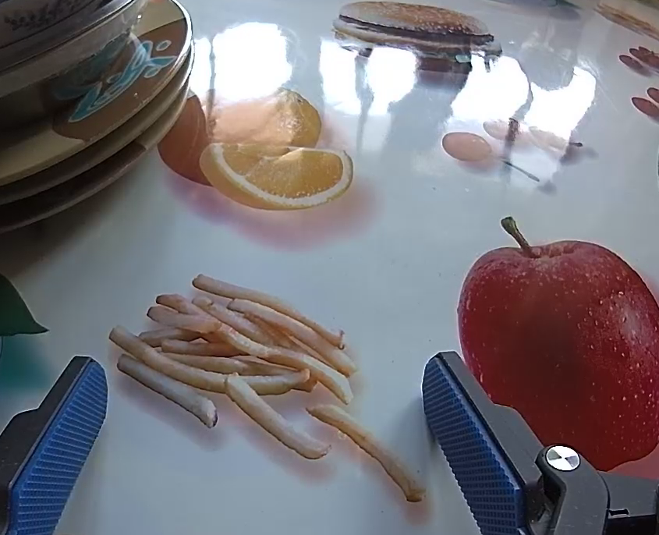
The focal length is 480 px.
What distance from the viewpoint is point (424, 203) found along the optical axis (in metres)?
0.17

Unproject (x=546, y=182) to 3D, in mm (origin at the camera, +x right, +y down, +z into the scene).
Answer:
(88, -32, 177)

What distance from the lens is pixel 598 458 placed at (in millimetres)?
115

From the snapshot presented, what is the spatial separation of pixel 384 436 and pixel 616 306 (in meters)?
0.09

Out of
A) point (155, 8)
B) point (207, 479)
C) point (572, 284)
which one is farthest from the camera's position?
point (155, 8)

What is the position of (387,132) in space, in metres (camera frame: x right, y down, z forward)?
(0.024, -0.053, 0.186)

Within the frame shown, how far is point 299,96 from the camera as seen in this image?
196 mm

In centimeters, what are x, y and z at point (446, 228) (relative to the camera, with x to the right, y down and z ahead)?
(4.0, -1.3, 16.0)

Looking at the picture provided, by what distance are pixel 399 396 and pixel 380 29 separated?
20.0cm

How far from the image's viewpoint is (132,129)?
0.472ft

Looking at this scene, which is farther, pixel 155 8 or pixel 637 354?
pixel 155 8

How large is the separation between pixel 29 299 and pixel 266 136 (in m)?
0.11

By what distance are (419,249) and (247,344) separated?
0.06m

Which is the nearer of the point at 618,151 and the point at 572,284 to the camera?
the point at 572,284

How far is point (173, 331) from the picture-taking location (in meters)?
0.13

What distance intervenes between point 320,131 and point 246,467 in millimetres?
128

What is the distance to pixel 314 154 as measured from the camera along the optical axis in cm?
17.6

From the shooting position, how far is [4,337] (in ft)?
0.40

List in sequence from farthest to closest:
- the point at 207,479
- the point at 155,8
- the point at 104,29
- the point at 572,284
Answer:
the point at 155,8 > the point at 572,284 > the point at 104,29 > the point at 207,479

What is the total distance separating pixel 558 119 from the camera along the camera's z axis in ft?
0.67

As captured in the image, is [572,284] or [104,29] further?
[572,284]

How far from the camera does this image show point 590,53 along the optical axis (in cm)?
25.2

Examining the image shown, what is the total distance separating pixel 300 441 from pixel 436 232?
82 mm
